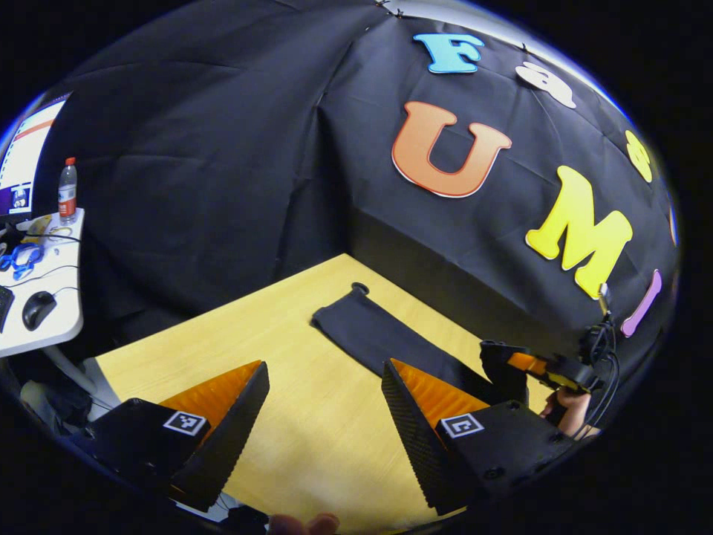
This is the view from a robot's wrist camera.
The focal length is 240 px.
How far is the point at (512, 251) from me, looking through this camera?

53.1 cm

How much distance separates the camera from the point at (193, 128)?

40.5 cm

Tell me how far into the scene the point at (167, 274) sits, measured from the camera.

58.1 cm

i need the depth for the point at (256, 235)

72.6 cm

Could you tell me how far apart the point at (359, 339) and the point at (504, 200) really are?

52.7 cm

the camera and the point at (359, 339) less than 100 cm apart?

yes

